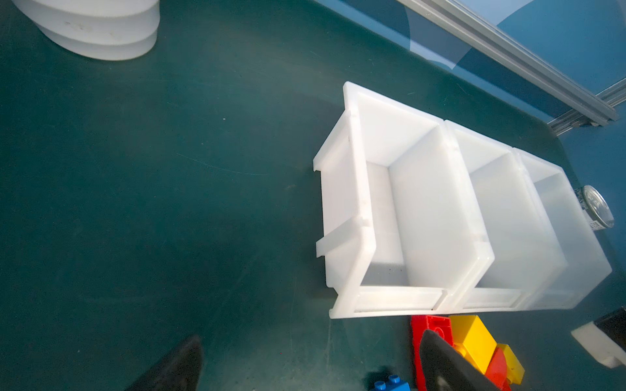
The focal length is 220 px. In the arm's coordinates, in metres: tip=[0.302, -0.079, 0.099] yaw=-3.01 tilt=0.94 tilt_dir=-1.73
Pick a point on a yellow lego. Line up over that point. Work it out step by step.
Yellow lego: pixel (474, 342)
Where the gripper would land: (265, 326)
Error right in the picture ≈ 0.197 m
Error up in the picture ≈ -0.017 m
Picture right, in the arm's axes = (cos(yaw), sin(yaw)) = (cos(-3.01), sin(-3.01)) = (-0.991, -0.131)
Picture up, in the arm's axes = (-sin(yaw), cos(yaw)) = (0.131, -0.991)
Move = error right · picture right + error up · picture up = 0.197 · (-0.991, -0.131) + (-0.017) · (0.131, -0.991) = (-0.197, -0.009) m
Goal = tip + move = (0.302, -0.079) + (-0.197, -0.009) = (0.105, -0.088) m
Length of the move = √((-0.197)² + (-0.009)²) = 0.197 m
Lined up to begin with (within 0.02 m)? 0.197 ≥ 0.02, so no
